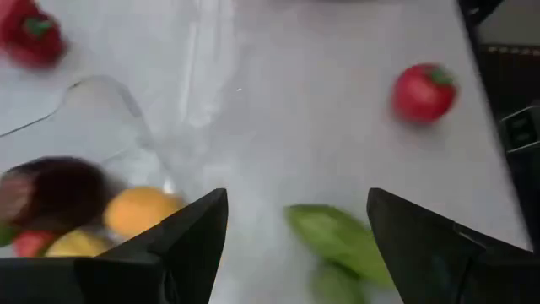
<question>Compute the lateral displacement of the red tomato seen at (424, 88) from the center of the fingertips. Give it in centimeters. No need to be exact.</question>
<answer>Something like 16 centimeters right.</answer>
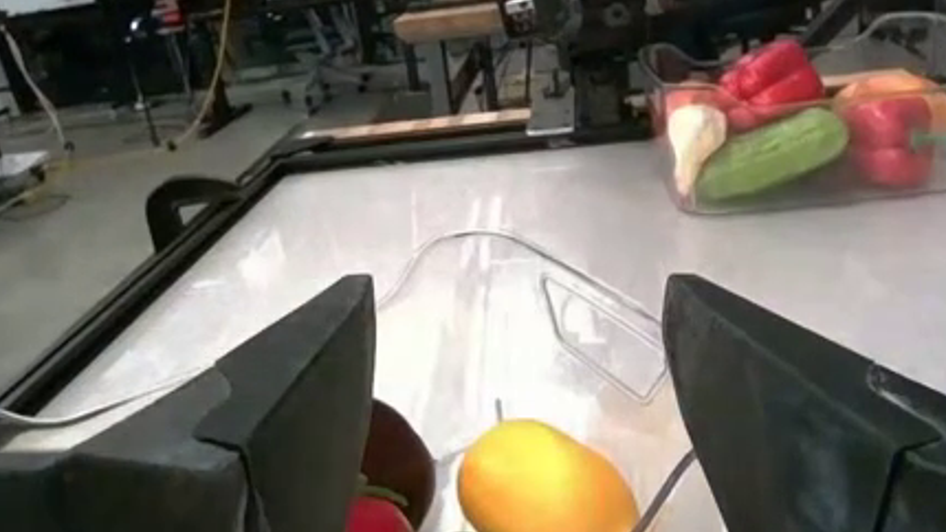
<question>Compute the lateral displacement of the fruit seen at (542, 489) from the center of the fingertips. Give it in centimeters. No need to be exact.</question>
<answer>Something like 2 centimeters right.</answer>
